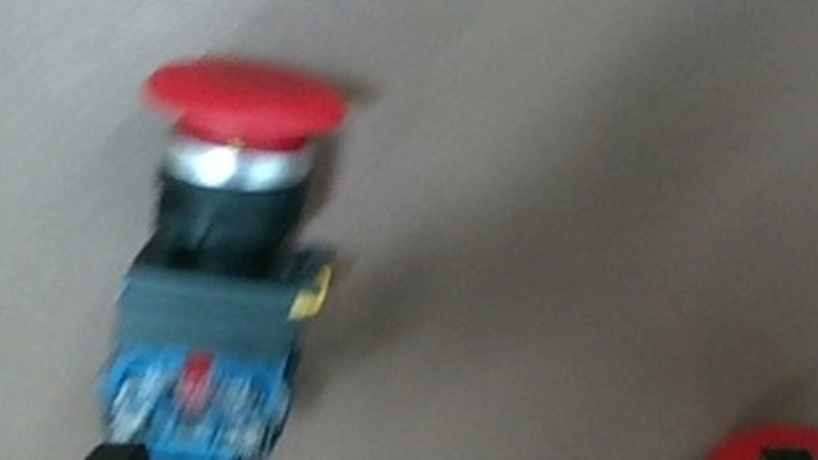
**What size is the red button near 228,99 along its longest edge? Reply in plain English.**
About 1.5 inches, I think.

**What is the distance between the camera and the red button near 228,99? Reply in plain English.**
Estimated at 7.5 inches.

